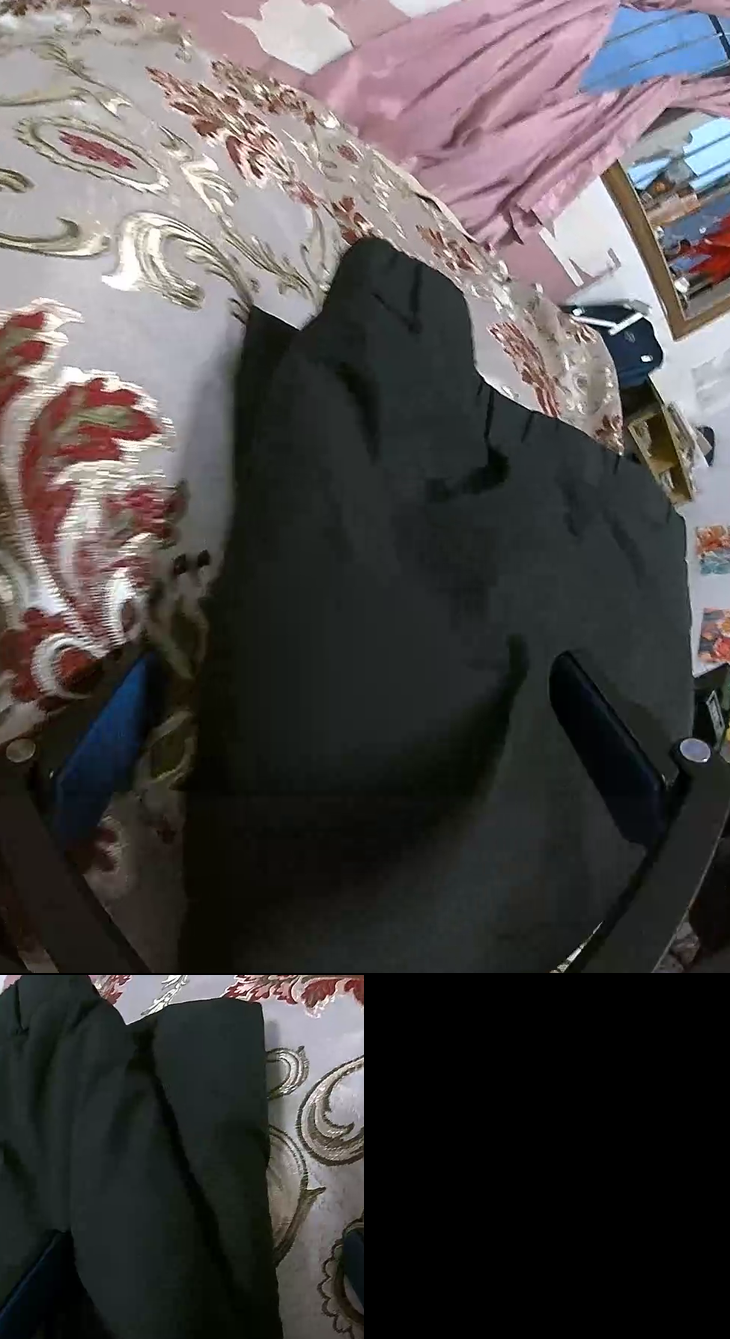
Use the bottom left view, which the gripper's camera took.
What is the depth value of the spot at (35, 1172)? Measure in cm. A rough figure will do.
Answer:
About 13 cm.
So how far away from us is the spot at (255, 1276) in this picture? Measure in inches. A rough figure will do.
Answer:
Around 4 in.
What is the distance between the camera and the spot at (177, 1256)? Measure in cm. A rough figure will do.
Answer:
9 cm, roughly.
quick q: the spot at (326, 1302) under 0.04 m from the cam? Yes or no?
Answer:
no
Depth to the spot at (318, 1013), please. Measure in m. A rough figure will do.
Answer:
The depth is 0.14 m.
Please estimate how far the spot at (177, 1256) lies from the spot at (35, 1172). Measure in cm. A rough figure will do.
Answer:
Just about 7 cm.
